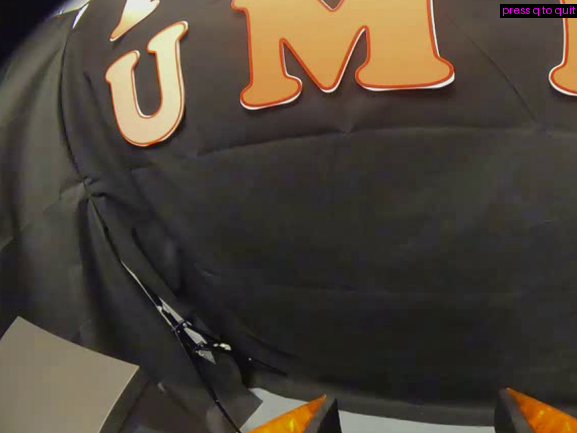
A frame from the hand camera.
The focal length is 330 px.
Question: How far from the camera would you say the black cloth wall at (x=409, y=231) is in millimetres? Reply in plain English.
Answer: Around 614 millimetres.

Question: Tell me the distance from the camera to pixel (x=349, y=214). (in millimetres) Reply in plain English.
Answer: Approximately 656 millimetres.

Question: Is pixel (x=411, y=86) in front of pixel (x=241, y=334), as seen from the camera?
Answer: yes

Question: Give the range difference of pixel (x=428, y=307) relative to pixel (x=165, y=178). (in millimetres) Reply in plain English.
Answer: Approximately -176 millimetres.

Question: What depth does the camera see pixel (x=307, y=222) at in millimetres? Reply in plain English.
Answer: Roughly 708 millimetres from the viewpoint.

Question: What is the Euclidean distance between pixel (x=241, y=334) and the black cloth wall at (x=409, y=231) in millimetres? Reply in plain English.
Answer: Somewhere around 763 millimetres.

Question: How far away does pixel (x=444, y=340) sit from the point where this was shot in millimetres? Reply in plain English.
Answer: 688 millimetres.

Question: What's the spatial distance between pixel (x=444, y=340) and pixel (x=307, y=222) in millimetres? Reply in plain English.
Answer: The distance is about 466 millimetres.

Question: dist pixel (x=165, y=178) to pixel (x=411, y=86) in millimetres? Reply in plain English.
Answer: I'd say 634 millimetres.

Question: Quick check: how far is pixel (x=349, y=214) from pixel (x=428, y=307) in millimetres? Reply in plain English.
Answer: 303 millimetres or so.

